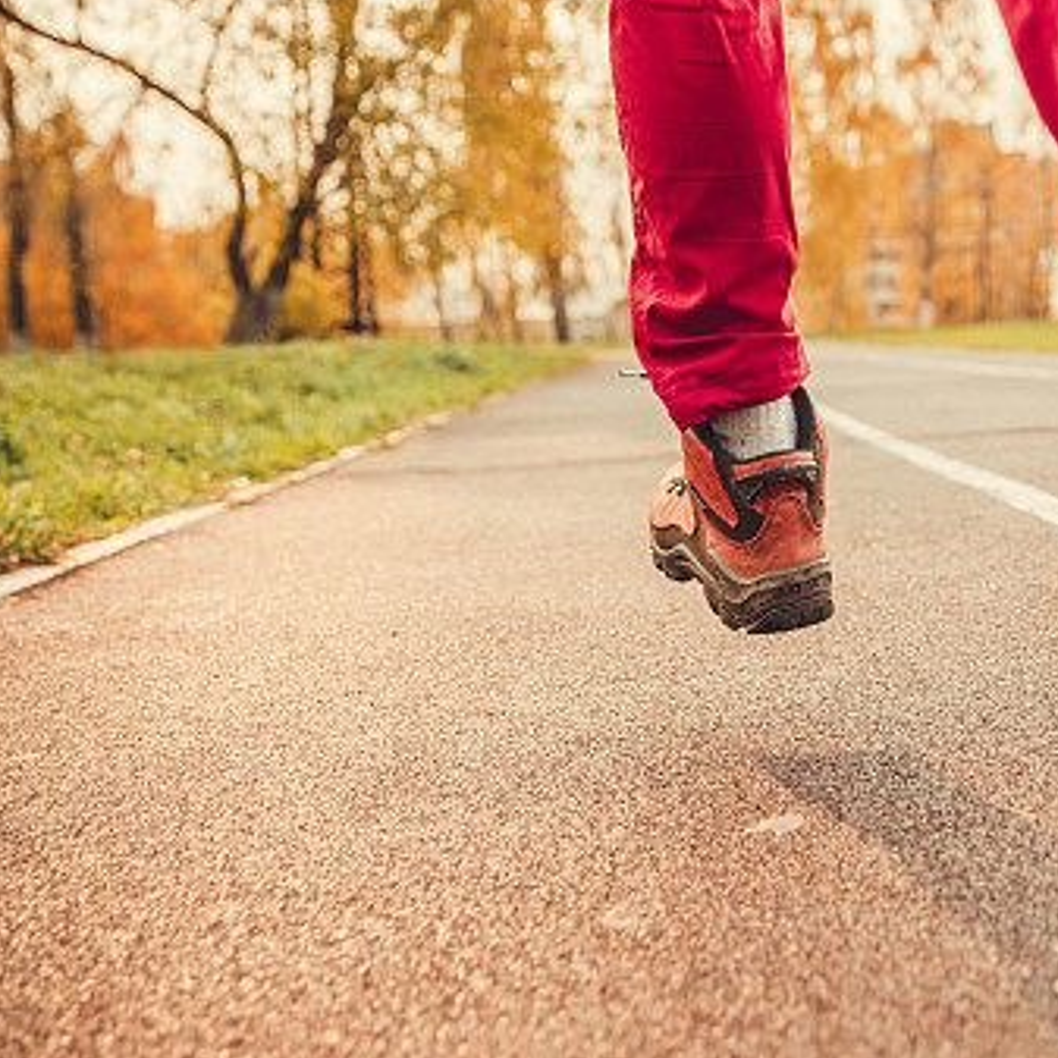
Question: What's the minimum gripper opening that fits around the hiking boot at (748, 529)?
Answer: 127 mm

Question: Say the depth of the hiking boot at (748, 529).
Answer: 1174 mm

